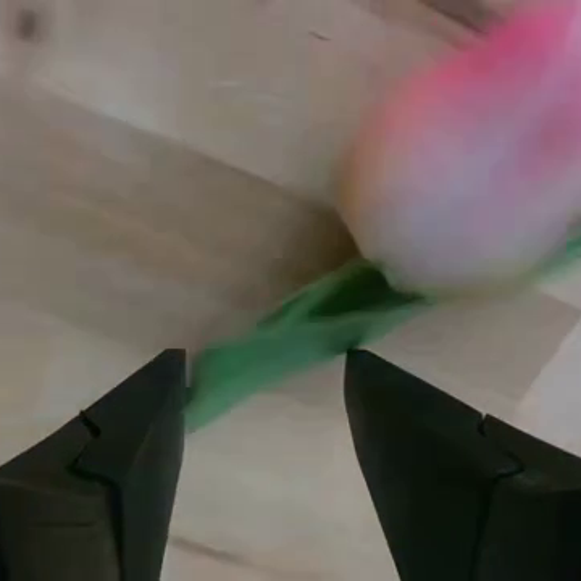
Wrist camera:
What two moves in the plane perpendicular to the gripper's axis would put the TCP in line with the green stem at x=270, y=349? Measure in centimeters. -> 0.1 cm to the left, then 0.2 cm up
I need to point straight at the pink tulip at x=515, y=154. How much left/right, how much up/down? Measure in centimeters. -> 3.5 cm to the right, then 4.6 cm up
